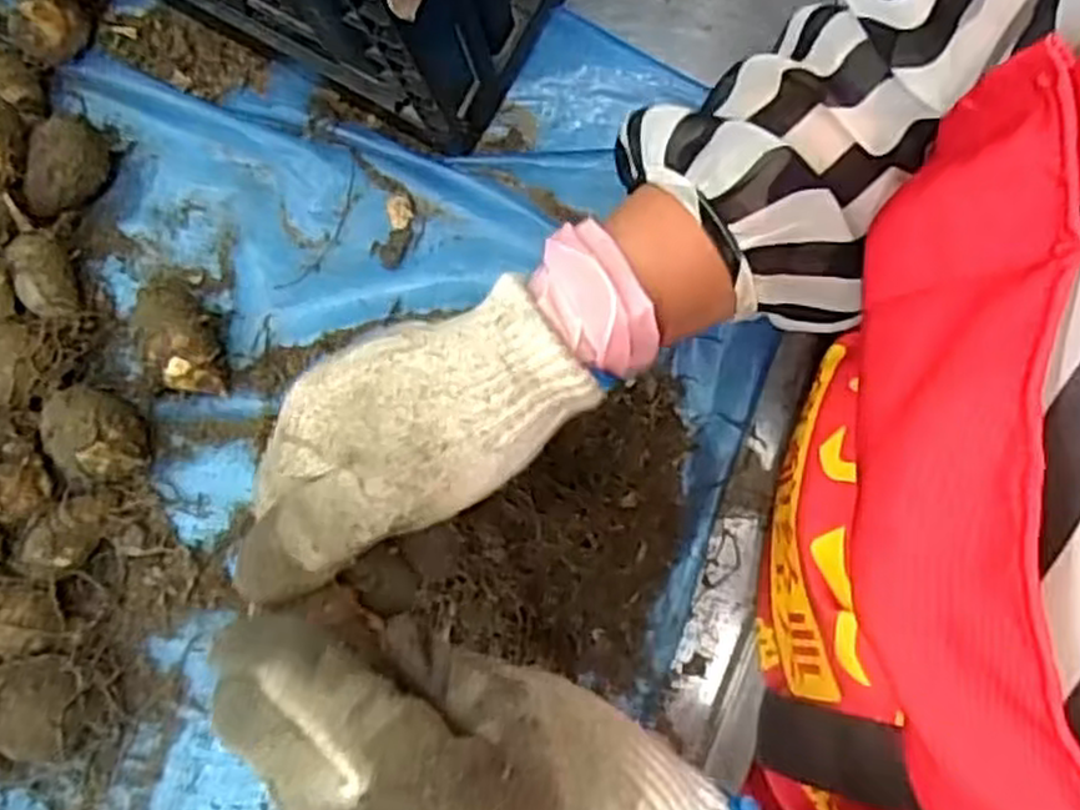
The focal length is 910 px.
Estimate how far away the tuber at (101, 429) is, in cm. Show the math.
Edges: (38, 434), (148, 434)
Real size ≈ 5.4 cm
Apparent size = 148 − 38 = 110 px
Distance from the camera = focal length × real size / apparent size = 910 × 5.4 / 110 = 44.7 cm
